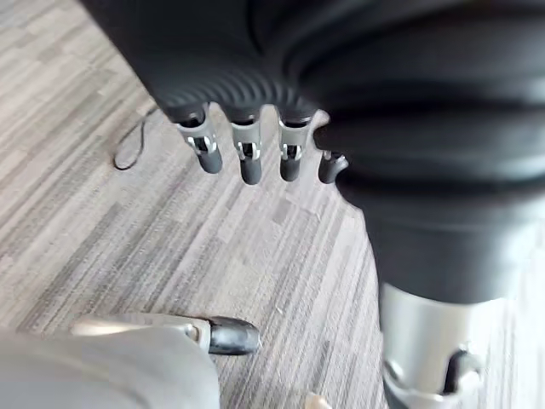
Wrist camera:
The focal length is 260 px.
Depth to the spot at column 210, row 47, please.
63mm

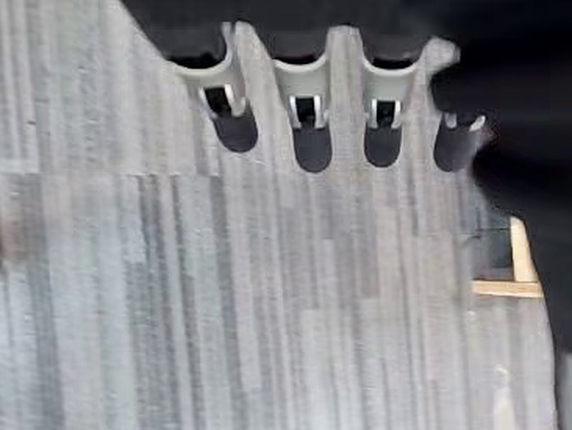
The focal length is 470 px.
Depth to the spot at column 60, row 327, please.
605mm

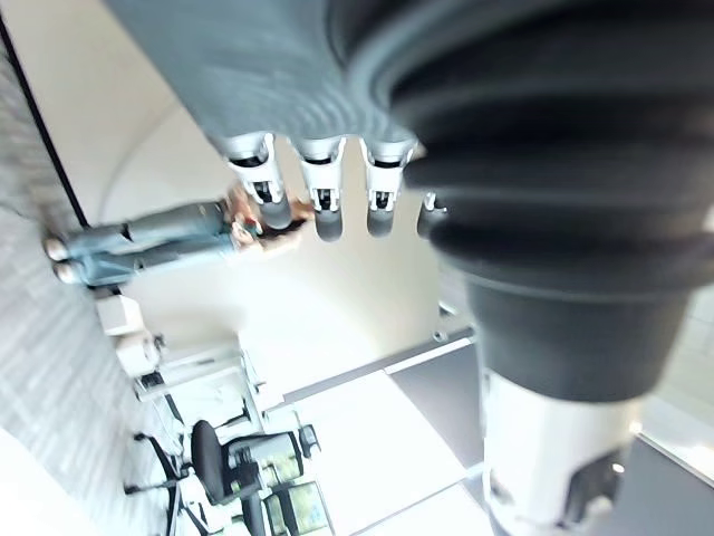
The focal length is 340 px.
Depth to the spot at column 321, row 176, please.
152mm

